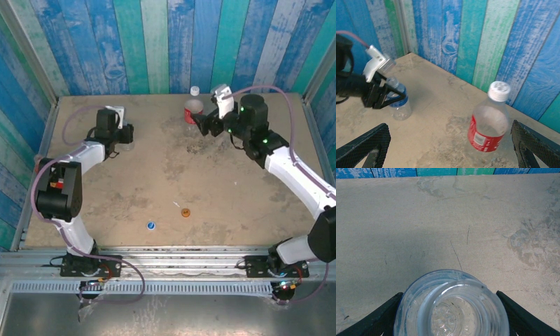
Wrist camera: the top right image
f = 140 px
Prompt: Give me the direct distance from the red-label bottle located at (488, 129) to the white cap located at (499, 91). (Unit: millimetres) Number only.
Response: 84

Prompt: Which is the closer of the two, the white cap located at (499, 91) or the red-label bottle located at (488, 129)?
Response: white cap

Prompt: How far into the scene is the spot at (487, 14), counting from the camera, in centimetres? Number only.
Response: 43.2

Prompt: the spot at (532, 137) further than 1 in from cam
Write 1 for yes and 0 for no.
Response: 1

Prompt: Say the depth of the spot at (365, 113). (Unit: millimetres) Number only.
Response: 478

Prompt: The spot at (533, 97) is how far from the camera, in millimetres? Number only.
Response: 453

